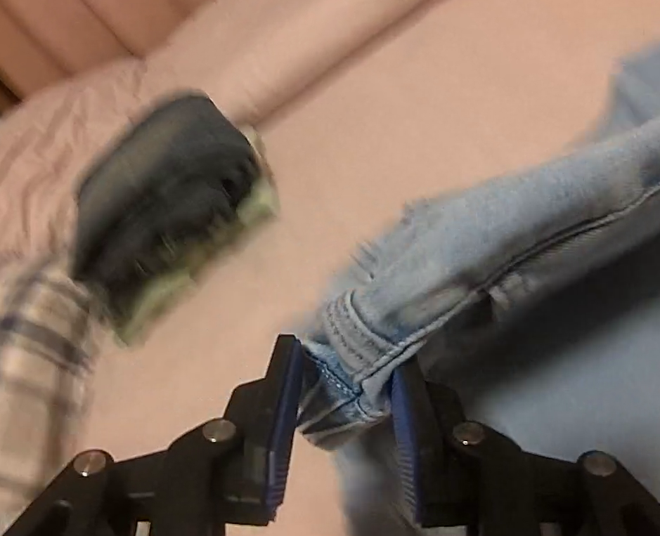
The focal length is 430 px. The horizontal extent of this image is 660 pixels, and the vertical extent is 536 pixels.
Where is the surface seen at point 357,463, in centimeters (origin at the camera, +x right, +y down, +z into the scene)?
(1.1, 8.0, 16.4)

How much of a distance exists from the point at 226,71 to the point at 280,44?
0.233 ft

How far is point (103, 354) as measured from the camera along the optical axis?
369mm

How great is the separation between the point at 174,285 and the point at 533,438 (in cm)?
29.9

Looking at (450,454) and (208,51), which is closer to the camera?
(450,454)

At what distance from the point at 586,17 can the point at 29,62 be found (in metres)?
1.415

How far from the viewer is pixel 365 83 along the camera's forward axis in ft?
1.239

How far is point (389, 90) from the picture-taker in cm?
34.0

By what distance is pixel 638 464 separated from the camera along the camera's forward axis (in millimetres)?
100

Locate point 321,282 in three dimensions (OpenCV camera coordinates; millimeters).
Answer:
(-5, 8, 243)

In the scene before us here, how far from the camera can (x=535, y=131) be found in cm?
21.2

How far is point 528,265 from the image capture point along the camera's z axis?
4.29 inches

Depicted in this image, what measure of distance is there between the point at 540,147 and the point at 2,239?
2.102 ft

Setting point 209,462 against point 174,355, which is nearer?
point 209,462

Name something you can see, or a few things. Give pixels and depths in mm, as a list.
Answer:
- pink bed (419, 78): 323 mm
- dark folded garment (170, 197): 318 mm
- light blue jeans (595, 218): 103 mm

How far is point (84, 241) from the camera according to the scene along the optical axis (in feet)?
1.012

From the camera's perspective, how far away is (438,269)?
0.369 feet

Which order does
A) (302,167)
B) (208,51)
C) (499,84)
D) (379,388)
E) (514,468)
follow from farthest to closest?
(208,51)
(302,167)
(499,84)
(379,388)
(514,468)
